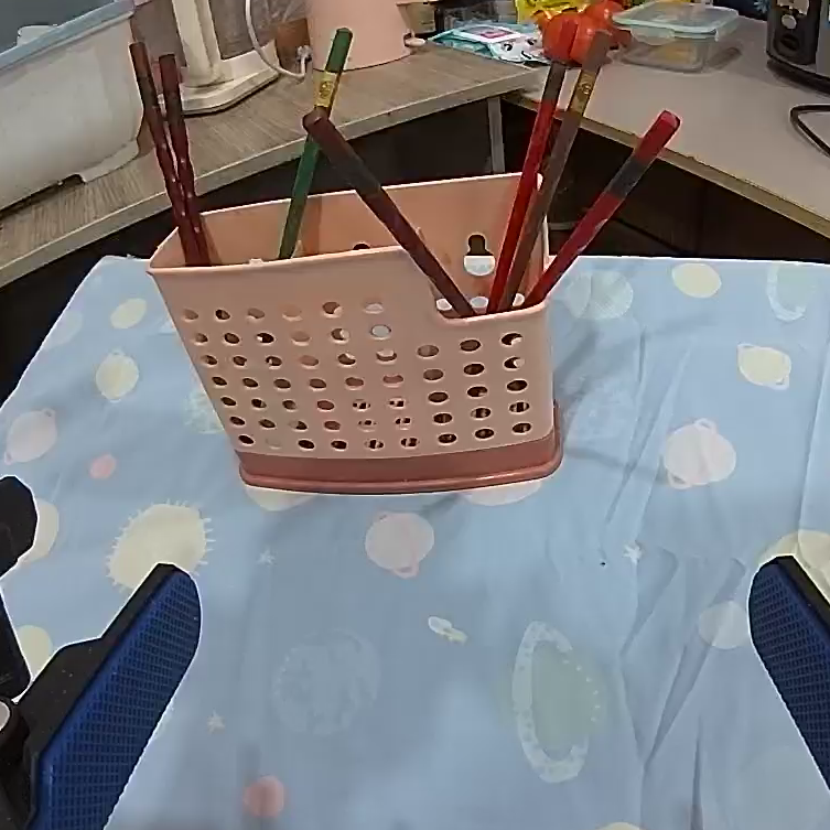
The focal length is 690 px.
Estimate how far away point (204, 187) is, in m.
0.621
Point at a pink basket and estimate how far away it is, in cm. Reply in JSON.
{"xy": [327, 359], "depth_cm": 31.6}
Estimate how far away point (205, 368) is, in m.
0.333
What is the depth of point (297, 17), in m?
0.922
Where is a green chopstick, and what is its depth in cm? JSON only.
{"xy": [340, 41], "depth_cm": 28.9}
